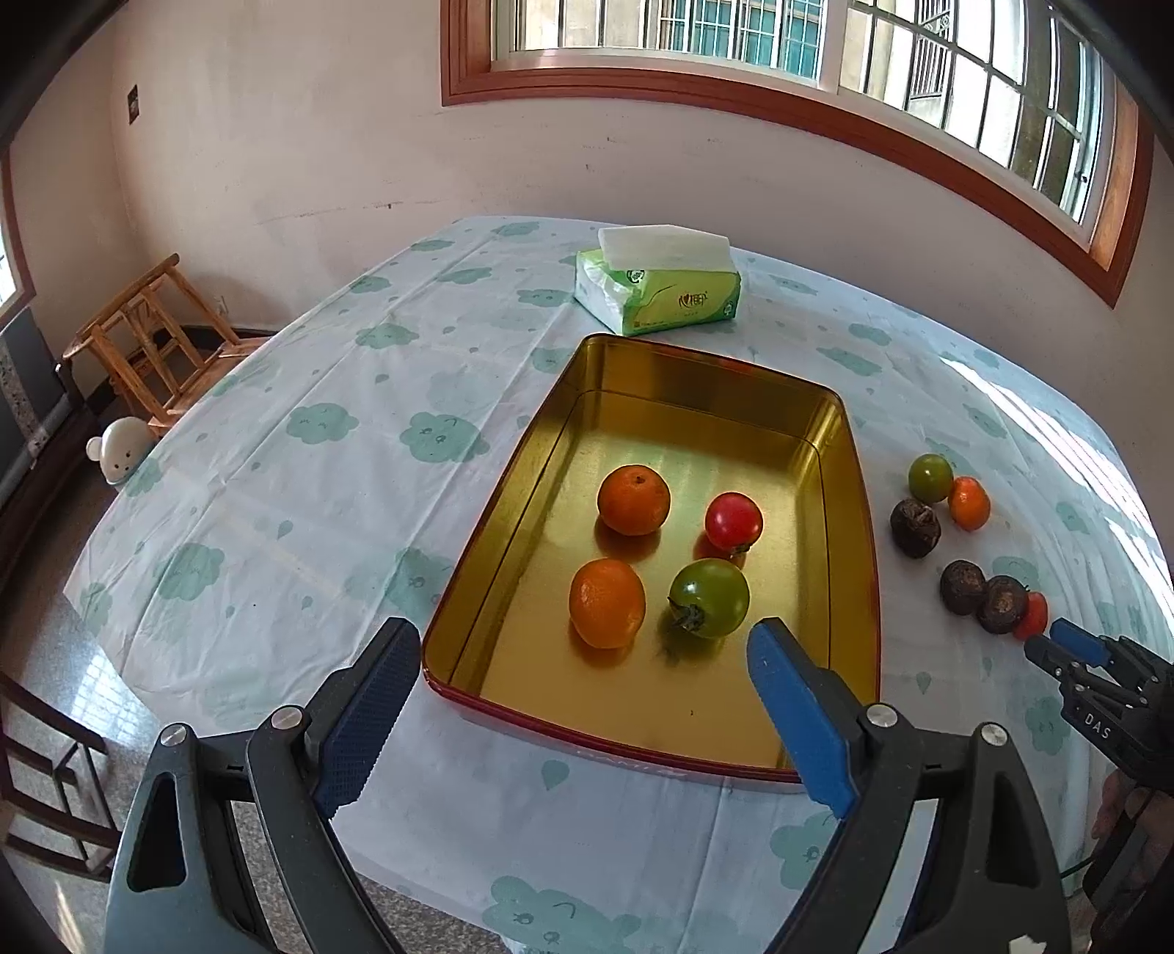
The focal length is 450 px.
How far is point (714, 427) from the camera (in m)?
0.300
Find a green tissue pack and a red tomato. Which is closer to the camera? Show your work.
Green tissue pack: pixel (629, 299), depth ~ 34.6 cm
Red tomato: pixel (731, 518), depth ~ 22.1 cm
Depths: 22.1 < 34.6
Answer: red tomato
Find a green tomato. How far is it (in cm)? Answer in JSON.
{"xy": [706, 594], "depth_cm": 18.6}
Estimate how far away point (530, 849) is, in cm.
14.2
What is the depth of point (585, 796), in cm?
15.8
